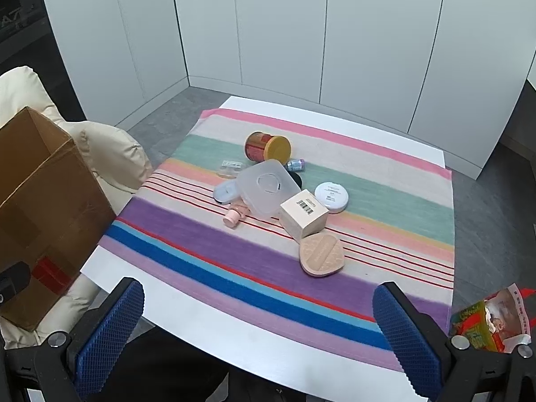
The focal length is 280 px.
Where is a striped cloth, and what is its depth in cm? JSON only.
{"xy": [367, 198], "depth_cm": 44.2}
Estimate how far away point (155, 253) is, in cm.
39.3
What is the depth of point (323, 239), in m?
0.379
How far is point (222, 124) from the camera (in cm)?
59.2
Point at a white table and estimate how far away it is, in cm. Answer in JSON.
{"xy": [255, 350], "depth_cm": 30.2}
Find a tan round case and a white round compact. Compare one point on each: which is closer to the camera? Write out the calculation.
Tan round case: pixel (321, 254), depth ≈ 36.3 cm
White round compact: pixel (331, 197), depth ≈ 42.7 cm
Compare the depths: 36.3 < 42.7
Answer: tan round case
